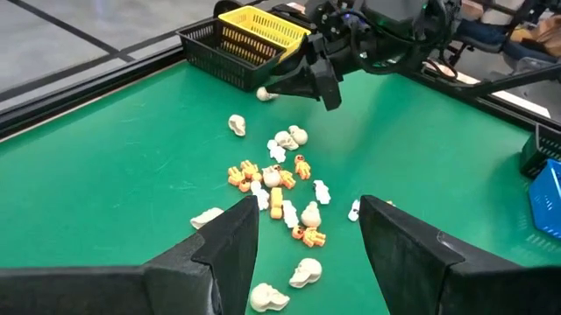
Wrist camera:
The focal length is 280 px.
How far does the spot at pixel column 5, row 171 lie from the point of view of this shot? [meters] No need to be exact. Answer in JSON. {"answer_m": 0.28}
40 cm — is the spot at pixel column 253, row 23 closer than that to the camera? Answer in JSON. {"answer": false}
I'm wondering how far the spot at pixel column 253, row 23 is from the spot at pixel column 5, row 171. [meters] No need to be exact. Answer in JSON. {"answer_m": 0.48}
